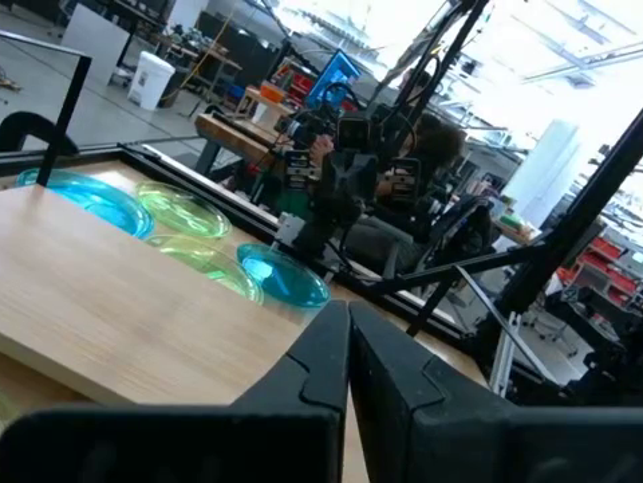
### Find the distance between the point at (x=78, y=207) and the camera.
42.2cm

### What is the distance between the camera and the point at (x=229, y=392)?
30.4cm

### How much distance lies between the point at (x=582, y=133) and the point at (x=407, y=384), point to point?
519.9cm

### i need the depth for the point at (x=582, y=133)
441.8cm

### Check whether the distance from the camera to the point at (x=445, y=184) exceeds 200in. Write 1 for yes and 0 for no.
0

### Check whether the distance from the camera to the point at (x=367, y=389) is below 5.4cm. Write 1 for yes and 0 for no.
0

